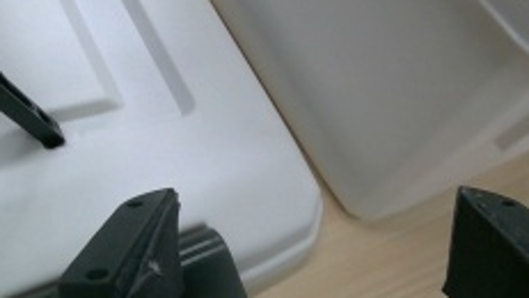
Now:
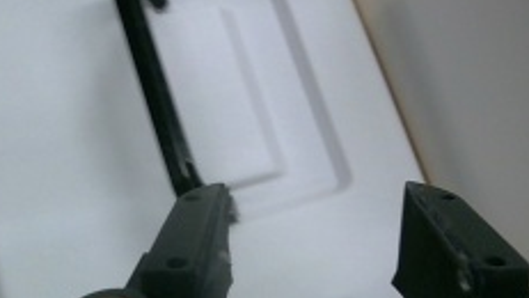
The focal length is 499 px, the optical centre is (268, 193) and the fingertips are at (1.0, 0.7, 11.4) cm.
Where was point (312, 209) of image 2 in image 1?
[152, 133]
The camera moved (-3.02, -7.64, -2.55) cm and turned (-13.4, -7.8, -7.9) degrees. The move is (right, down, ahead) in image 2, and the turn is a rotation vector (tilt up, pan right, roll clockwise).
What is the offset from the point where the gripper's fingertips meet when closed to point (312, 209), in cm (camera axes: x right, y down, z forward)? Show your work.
In image 1: (152, 133)
Lens distortion: small
With the camera's turn undone = (152, 133) rotated by (13.4, 7.8, 7.9) degrees = (235, 0)
Parallax in y = 0 − 209 = -209 px
Pixels from centre = 0 − 193 = -193 px
Depth = (focal length × move down − pixels from centre × move ahead) ÷ parallax = (499 × (-7.64) − (-193) × (-2.55)) ÷ (-209) = (-3812.36 − 492.15) ÷ (-209) = -4304.51 ÷ (-209) = 20.6 cm
Right of the camera = (x − centre x) × depth ÷ focal length = (312 − 268) × 20.6 ÷ 499 = 1.8 cm
Down from the camera = (y − centre y) × depth ÷ focal length = (209 − 193) × 20.6 ÷ 499 = 0.7 cm
From the fingertips = (right, down, depth) − fingertips = (1.8, 0.7, 20.6) − (1.0, 0.7, 11.4) = (0.8, 0.0, 9.2) cm
Is that point where the fingertips would close? no
